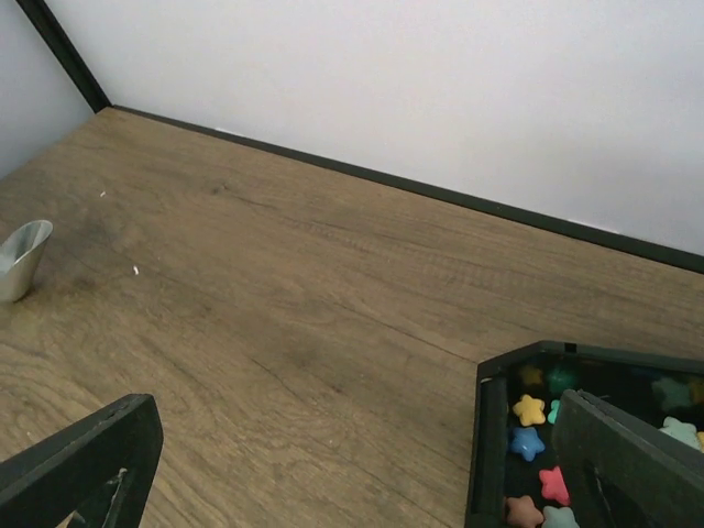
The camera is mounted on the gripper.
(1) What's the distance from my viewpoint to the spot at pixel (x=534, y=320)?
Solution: It's roughly 37.7 centimetres from the lens.
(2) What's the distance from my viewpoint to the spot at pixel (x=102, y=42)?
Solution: It's roughly 68.0 centimetres from the lens.
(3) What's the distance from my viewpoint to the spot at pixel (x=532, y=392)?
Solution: It's roughly 31.6 centimetres from the lens.
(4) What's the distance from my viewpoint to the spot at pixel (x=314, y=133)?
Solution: It's roughly 56.8 centimetres from the lens.
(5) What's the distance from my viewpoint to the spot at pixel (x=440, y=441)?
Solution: It's roughly 32.7 centimetres from the lens.
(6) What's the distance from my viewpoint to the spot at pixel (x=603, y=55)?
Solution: It's roughly 32.7 centimetres from the lens.
